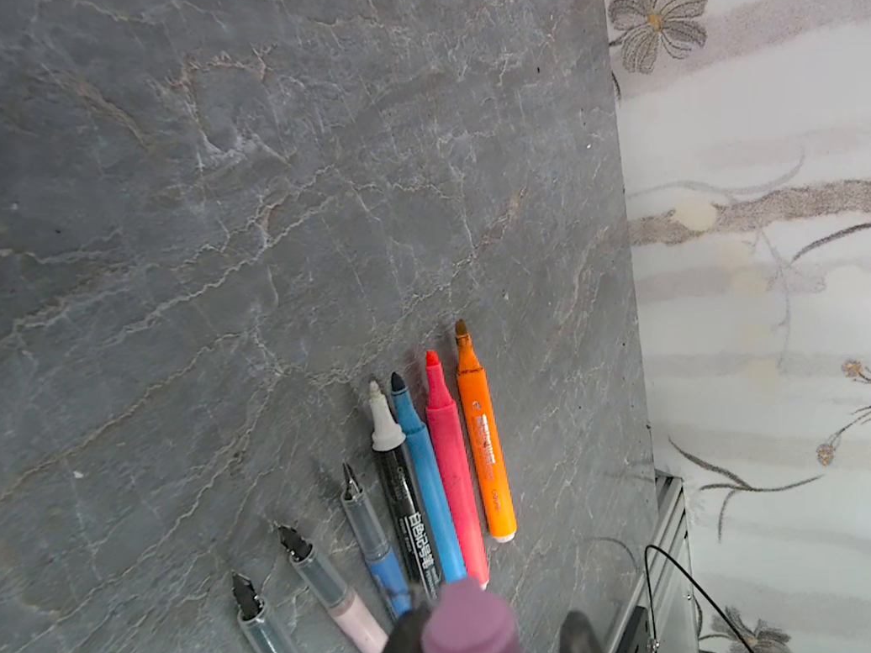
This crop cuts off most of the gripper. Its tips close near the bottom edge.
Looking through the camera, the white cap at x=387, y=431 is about 238mm away.
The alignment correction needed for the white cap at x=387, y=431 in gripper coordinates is 44mm to the left and 61mm down.
